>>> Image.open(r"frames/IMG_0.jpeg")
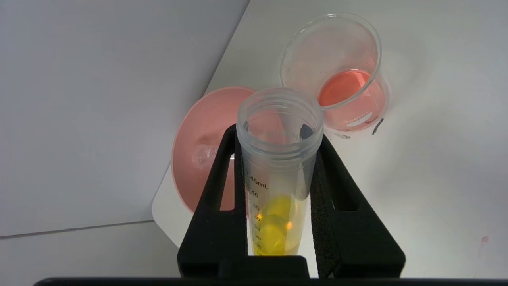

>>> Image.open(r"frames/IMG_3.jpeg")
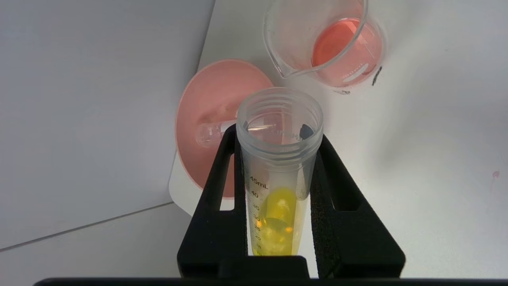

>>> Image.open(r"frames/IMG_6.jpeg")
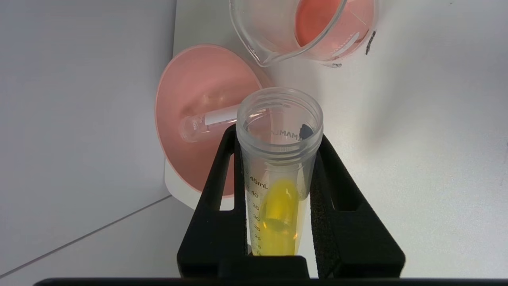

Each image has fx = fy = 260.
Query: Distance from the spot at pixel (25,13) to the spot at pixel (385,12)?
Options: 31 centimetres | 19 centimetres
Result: 31 centimetres
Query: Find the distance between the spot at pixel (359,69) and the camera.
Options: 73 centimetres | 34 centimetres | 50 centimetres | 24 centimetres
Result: 24 centimetres
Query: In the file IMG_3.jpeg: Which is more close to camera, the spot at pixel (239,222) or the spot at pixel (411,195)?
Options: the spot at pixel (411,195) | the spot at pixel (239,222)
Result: the spot at pixel (239,222)
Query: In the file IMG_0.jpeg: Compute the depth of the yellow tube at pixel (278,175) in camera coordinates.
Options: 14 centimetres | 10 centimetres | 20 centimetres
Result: 10 centimetres
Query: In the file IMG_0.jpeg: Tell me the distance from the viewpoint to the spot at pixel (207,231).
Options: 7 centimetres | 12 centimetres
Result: 7 centimetres
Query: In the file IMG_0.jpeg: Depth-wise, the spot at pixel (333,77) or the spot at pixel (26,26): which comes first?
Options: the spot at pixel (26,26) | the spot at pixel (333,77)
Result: the spot at pixel (26,26)
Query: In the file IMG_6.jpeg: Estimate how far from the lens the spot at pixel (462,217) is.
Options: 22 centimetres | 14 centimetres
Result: 22 centimetres
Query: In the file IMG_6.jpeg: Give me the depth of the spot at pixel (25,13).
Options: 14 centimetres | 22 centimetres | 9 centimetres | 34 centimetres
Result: 22 centimetres
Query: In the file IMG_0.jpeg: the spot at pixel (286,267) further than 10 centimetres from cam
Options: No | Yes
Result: No
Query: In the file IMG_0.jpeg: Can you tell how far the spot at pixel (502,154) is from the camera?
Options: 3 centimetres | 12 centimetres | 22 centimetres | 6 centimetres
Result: 22 centimetres
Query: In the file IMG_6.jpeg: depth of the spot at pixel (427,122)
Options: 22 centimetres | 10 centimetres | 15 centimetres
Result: 22 centimetres
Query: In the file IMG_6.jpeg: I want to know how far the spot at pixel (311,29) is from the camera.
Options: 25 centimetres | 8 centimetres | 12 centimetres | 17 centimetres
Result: 25 centimetres
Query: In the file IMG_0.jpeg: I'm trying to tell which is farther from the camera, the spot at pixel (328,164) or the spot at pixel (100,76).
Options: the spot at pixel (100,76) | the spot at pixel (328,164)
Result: the spot at pixel (100,76)
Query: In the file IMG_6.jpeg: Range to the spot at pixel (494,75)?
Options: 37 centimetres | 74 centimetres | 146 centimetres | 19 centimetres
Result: 19 centimetres
